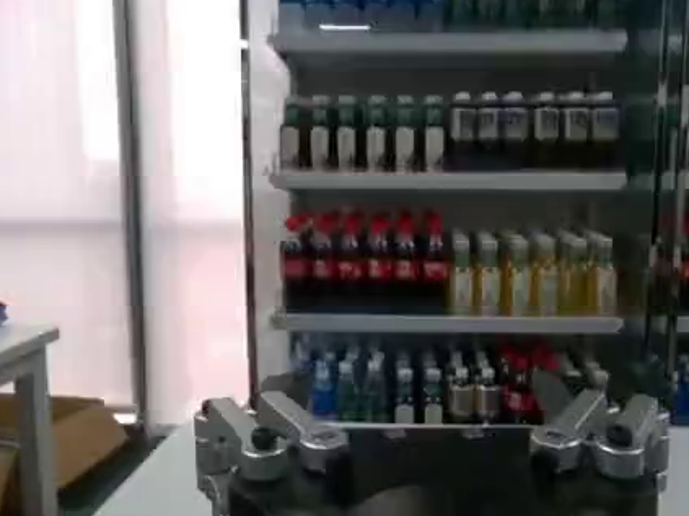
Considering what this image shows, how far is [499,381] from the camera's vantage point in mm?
1367

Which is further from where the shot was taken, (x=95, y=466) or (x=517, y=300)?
(x=95, y=466)

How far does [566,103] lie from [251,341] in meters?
0.98

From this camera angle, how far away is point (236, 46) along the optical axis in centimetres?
195.2

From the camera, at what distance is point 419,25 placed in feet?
4.63

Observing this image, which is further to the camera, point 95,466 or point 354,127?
point 95,466

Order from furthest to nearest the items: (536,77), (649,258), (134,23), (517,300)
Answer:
(134,23) → (536,77) → (517,300) → (649,258)

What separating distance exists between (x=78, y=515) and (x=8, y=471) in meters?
0.26

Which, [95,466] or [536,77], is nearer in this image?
[536,77]

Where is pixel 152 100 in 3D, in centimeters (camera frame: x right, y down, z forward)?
(-69.6, -57.7, 201.3)

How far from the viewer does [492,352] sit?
4.926ft

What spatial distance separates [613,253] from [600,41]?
54.0cm

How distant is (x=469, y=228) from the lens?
163.1cm

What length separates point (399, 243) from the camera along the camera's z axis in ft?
4.46

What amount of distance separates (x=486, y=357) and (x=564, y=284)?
0.30m

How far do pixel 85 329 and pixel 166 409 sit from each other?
1.441 ft

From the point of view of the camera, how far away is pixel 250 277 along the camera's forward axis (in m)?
1.30

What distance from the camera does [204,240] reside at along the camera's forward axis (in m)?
2.04

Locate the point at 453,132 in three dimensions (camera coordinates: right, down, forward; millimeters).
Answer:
(276, -315, 1330)

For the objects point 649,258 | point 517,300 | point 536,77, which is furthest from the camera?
point 536,77

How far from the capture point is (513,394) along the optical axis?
1351 millimetres

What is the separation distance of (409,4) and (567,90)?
0.53 m

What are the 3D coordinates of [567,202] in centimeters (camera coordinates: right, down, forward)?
(69.7, -17.2, 161.9)
